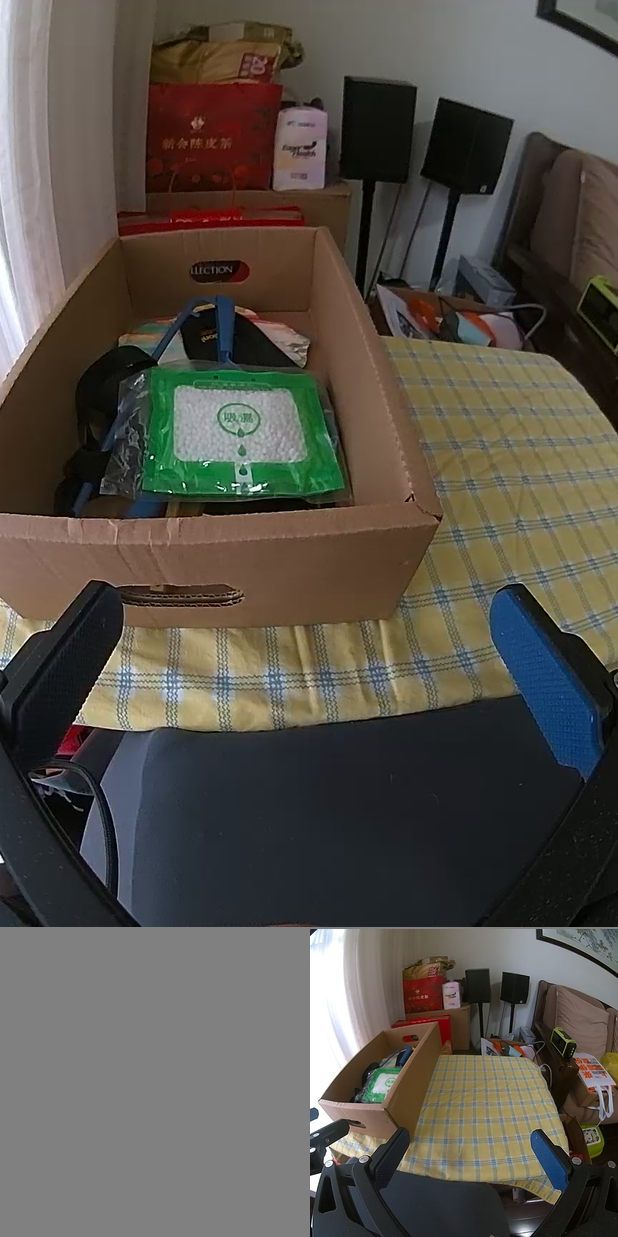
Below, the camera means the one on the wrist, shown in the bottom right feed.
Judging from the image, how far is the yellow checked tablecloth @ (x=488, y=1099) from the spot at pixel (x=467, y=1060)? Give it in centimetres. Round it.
18 cm.
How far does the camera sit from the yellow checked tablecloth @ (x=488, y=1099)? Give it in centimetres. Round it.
35 cm.
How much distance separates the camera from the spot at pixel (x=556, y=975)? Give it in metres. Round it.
0.75 m.
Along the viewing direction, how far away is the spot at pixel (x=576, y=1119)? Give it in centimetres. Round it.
51 cm.
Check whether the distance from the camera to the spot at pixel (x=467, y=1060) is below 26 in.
Yes.
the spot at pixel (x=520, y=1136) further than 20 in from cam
No.
